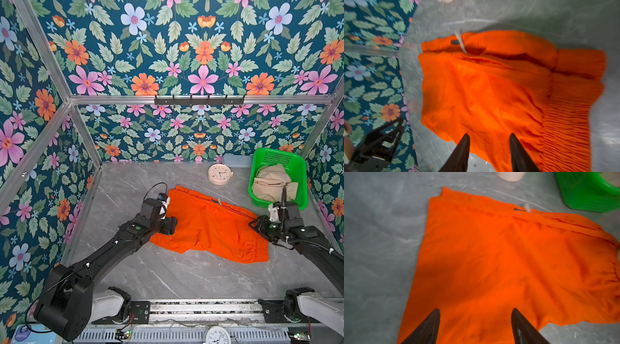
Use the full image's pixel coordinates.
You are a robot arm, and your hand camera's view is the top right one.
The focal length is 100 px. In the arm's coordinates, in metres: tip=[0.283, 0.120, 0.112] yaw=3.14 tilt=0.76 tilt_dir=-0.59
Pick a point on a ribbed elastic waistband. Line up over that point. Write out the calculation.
Ribbed elastic waistband: at (567, 119)
Where the gripper would land: (515, 114)
Offset right in the image ≈ 0.063 m
Offset up in the image ≈ 0.006 m, after correcting for the viewing angle (in raw pixels, the point is below the landing spot)
Image right, in the arm's axes = (cos(yaw), sin(yaw)) = (cos(3.14), sin(3.14)) = (-1.000, 0.002)
Image up, in the arm's axes = (-sin(yaw), cos(yaw)) = (-0.002, -1.000)
Move = offset right × image right + offset up × image up = 0.063 × (-1.000, 0.002) + 0.006 × (-0.002, -1.000) = (-0.063, -0.006) m
Target = tip + move = (0.283, 0.120) + (-0.063, -0.006) = (0.220, 0.114) m
Length of the move = √((-0.063)² + (-0.006)²) = 0.063 m
Lined up to begin with (within 0.02 m)? 0.063 ≥ 0.02, so no
